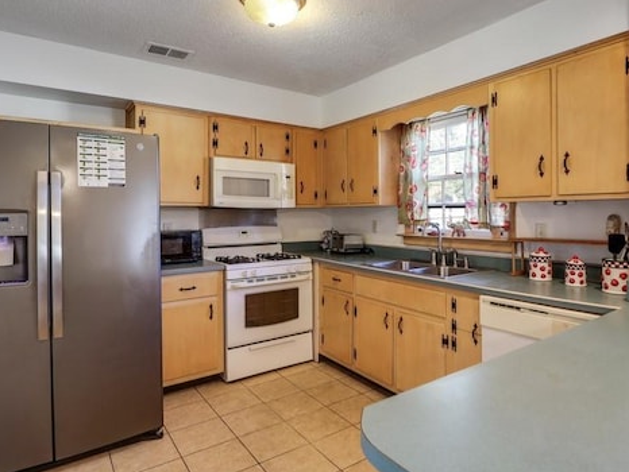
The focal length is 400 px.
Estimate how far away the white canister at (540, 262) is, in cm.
235.7
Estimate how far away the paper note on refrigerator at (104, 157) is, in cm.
221.7
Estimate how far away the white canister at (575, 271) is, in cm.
218.9
